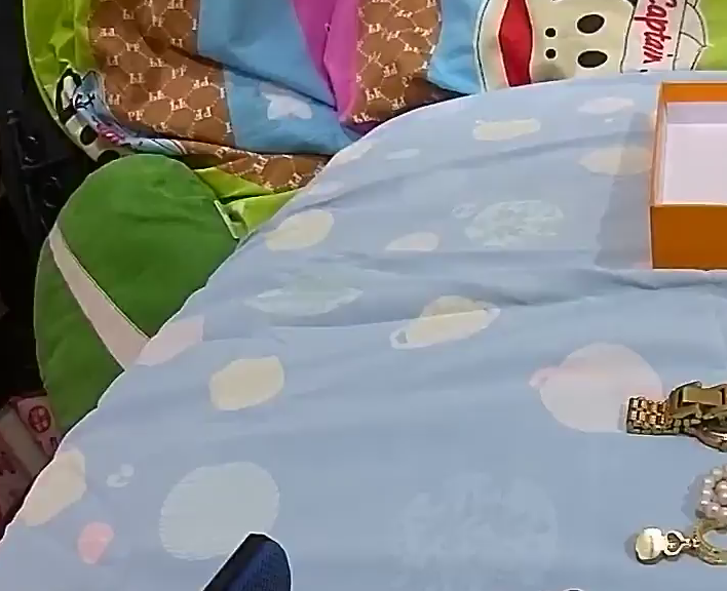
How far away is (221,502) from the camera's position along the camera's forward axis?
21.2cm

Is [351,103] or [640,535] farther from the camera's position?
[351,103]

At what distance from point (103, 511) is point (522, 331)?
7.20 inches

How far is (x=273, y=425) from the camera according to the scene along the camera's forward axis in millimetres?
238

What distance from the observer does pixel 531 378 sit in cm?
21.5

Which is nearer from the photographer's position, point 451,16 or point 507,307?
point 507,307

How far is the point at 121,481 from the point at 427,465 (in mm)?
131

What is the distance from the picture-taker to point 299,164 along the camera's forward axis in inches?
25.77

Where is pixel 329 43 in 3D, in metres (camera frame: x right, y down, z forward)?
(-0.050, -0.275, 0.661)

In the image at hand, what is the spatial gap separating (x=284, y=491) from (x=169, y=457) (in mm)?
63

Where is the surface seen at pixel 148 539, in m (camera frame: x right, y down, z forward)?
(-0.082, 0.083, 0.208)

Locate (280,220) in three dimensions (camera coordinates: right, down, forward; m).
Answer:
(-0.055, -0.049, 0.410)

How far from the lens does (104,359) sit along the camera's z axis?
0.58 metres

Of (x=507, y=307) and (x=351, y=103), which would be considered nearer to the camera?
(x=507, y=307)

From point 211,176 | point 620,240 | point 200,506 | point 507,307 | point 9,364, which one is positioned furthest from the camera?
point 9,364

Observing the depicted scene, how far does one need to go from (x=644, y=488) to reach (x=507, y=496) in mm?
40

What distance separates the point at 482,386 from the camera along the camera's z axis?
220mm

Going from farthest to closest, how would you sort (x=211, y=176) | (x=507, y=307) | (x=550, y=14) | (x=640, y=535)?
(x=211, y=176) → (x=550, y=14) → (x=507, y=307) → (x=640, y=535)

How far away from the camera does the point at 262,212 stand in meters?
0.63

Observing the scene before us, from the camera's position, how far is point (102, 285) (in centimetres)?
58.3

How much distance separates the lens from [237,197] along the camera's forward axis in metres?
0.63

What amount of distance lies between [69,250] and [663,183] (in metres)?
0.55

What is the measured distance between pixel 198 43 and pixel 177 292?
247 millimetres
